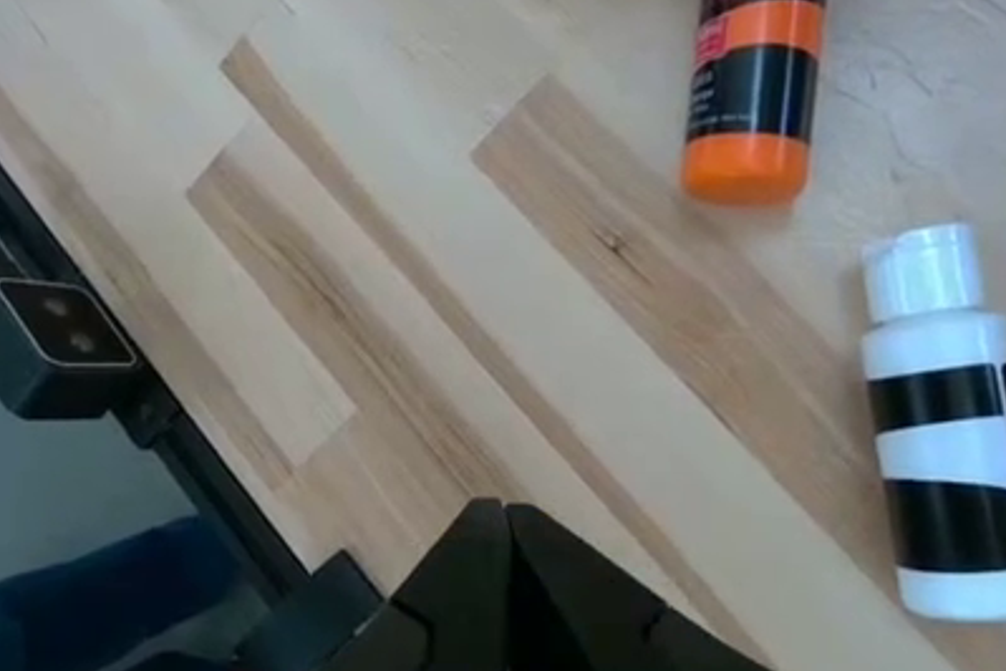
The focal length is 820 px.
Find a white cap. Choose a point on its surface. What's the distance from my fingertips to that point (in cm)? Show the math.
Where the fingertips would meet: at (510, 533), depth ≈ 10.9 cm
White cap: at (924, 278), depth ≈ 20.5 cm
Forward = object depth - fingertip depth = 20.5 - 10.9 = 9.6 cm
Right of the fingertips ≈ 11.4 cm
Down from the fingertips ≈ -4.8 cm
Distance = √(forward² + right² + down²) = √(9.6² + 11.4² + (-4.8)²) = 15.7 cm
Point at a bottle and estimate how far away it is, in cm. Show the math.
Position in the image: (941, 369)
Edge pixels: (916, 231), (983, 622)
Span in pixels = √((983 - 916)² + (622 - 231)²) = 397 px
True span ≈ 9.8 cm
Depth = focal length × true span / span in pixels = 820 × 9.8 / 397 = 20.2 cm
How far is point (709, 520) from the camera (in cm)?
25.0
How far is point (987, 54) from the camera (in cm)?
22.7
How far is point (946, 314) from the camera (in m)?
0.202
